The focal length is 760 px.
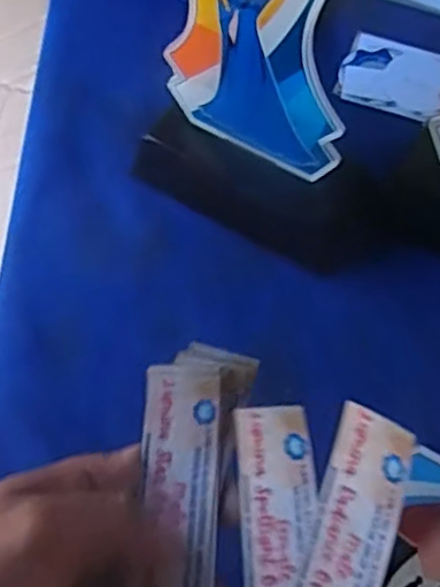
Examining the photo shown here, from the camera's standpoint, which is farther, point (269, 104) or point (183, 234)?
point (183, 234)

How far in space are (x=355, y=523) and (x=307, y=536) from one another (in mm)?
20

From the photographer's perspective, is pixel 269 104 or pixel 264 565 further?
pixel 269 104

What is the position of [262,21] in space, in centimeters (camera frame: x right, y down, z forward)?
(1.8, -12.0, 32.6)

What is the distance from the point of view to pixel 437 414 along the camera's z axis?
1.296 ft

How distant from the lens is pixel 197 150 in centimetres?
44.3

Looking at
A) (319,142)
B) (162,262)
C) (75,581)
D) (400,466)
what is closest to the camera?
(400,466)

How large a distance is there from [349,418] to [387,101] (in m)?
0.266

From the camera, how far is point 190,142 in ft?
1.454

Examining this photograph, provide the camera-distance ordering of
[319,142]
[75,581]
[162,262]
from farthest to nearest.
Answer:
1. [162,262]
2. [319,142]
3. [75,581]

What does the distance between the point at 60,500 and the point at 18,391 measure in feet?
0.459

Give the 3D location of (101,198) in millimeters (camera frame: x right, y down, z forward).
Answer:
(-69, -57, 456)

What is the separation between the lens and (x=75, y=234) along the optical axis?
44.7cm

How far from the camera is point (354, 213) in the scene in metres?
0.427

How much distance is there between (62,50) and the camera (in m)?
0.518

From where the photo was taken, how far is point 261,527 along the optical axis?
0.950 feet

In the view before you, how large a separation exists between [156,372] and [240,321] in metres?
0.096

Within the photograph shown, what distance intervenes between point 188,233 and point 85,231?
0.194 feet

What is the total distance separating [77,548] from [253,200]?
0.226 metres

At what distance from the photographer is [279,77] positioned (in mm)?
353

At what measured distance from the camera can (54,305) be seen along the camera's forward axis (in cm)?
42.9

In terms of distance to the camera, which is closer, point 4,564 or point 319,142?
point 4,564

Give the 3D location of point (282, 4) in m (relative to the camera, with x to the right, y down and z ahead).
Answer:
(0.026, -0.122, 0.310)
